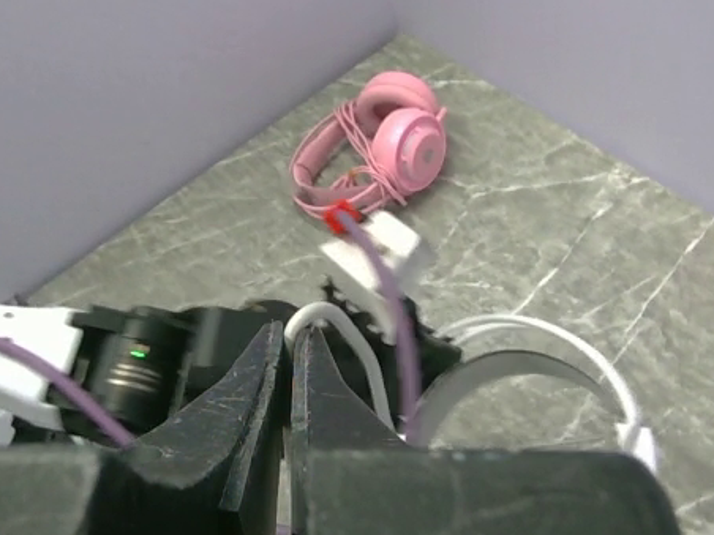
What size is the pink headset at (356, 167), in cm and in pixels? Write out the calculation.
True size ≈ 21.4 cm
Edges: (306, 210), (436, 102)
Size in the image = sqrt((436 - 306)^2 + (210 - 102)^2) = 169 px
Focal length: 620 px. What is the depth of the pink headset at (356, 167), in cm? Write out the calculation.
Depth = focal length * true size / size in the image = 620 * 21.4 / 169 = 78.5 cm
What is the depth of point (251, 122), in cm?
94.2
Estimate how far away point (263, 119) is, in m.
0.951
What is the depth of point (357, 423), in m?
0.086
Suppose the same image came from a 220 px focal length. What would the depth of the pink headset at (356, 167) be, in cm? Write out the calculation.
Depth = focal length * true size / size in the image = 220 * 21.4 / 169 = 27.9 cm
